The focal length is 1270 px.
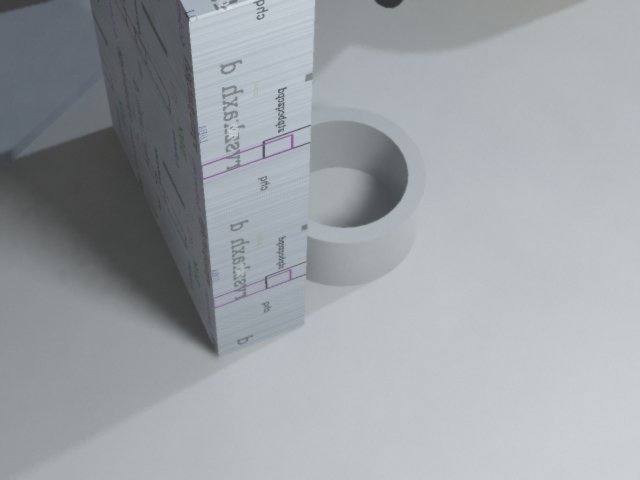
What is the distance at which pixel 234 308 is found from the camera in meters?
0.683

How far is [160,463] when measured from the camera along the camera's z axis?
68.8 centimetres

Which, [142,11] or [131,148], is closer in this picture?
[142,11]

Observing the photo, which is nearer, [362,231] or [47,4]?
[362,231]

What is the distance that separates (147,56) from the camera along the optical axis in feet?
1.962

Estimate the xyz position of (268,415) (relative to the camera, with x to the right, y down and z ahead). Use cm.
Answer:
(-2.9, 9.7, 70.5)

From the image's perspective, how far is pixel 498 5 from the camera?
0.872 m

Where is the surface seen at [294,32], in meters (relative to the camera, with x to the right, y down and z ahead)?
(-0.010, -0.084, 0.517)

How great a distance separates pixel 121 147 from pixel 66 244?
0.077 meters

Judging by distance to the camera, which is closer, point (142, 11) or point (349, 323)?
point (142, 11)

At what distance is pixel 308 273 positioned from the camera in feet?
2.445

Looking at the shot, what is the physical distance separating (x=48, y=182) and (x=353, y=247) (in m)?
0.203

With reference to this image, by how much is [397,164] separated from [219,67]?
0.854 feet

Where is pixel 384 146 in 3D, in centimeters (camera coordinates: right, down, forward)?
(3.9, -5.6, 76.0)

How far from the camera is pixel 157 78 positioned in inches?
23.35

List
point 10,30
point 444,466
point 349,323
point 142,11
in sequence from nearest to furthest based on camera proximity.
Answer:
point 142,11
point 444,466
point 349,323
point 10,30

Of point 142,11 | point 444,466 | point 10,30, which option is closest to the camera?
point 142,11

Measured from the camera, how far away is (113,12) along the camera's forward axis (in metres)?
0.648

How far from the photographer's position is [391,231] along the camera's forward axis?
28.15 inches

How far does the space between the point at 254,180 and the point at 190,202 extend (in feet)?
0.164

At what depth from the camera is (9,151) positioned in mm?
784

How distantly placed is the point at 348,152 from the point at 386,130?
0.038 meters

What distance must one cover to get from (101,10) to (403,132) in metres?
0.190
